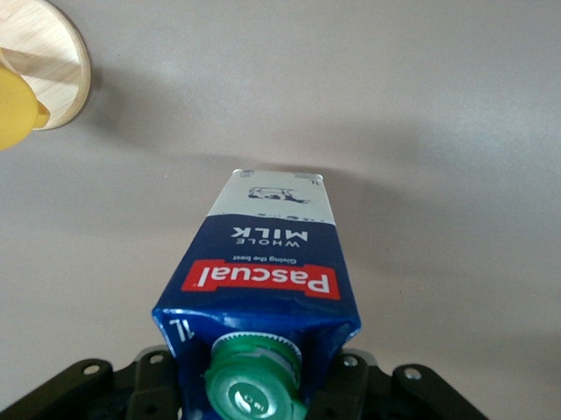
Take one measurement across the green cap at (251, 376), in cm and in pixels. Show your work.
Physical size ≈ 3.1 cm
Endpoints: (205, 376), (299, 376)
Size in pixels = 299 - 205 = 94 px
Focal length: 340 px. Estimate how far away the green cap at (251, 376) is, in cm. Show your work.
Depth = focal length × physical size / size in pixels = 340 × 3.1 / 94 = 11.2 cm
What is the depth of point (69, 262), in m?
0.41
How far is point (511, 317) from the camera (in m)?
0.42
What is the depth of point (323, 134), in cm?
36.2
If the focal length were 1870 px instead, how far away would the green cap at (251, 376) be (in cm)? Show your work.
Depth = focal length × physical size / size in pixels = 1870 × 3.1 / 94 = 61.7 cm
